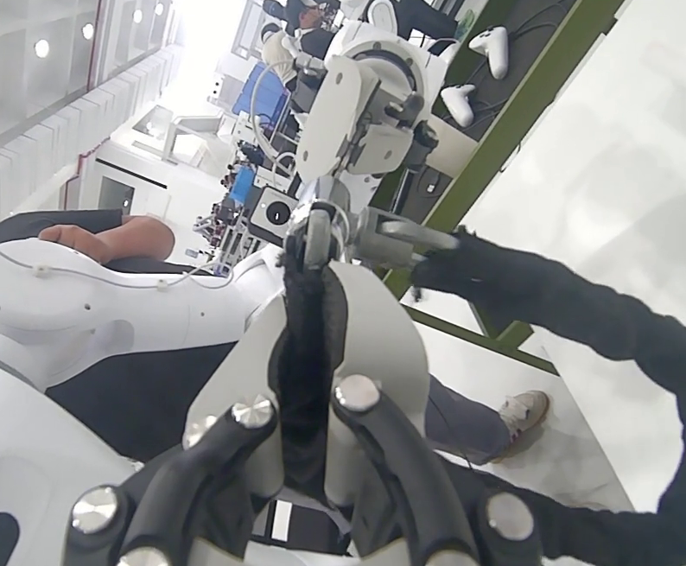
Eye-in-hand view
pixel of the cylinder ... [317, 236]
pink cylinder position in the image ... Not in frame
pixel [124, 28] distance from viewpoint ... 18.2 ft
